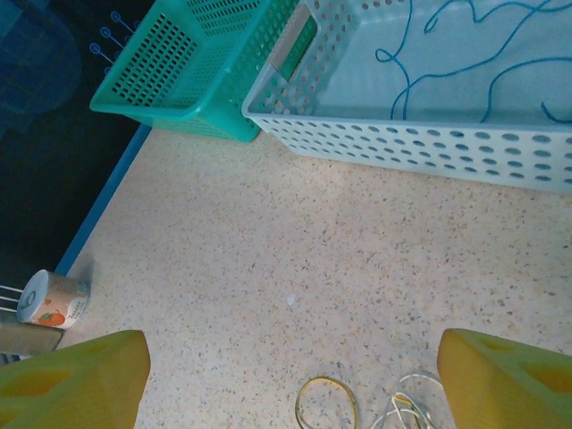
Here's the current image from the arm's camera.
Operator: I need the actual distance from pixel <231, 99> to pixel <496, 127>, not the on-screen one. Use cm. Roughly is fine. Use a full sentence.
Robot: The distance separating pixel <231, 99> and pixel <496, 127> is roughly 27 cm.
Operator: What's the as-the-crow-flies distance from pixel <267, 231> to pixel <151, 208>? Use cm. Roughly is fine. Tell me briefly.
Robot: Straight-line distance, pixel <267, 231> to pixel <151, 208>: 24 cm.
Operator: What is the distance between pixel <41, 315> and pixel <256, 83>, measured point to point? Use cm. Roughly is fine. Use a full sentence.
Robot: Pixel <41, 315> and pixel <256, 83> sit about 42 cm from each other.
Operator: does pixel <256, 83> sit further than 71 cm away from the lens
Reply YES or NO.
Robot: NO.
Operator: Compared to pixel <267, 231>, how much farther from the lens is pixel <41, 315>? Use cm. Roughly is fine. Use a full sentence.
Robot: The range offset of pixel <41, 315> beyond pixel <267, 231> is 10 cm.
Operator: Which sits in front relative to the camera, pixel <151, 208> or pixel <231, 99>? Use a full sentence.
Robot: Weighing pixel <151, 208> against pixel <231, 99> for camera distance, the nearer is pixel <231, 99>.
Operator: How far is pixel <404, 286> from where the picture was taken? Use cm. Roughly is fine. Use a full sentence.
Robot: Judging by eye, pixel <404, 286> is 27 cm from the camera.
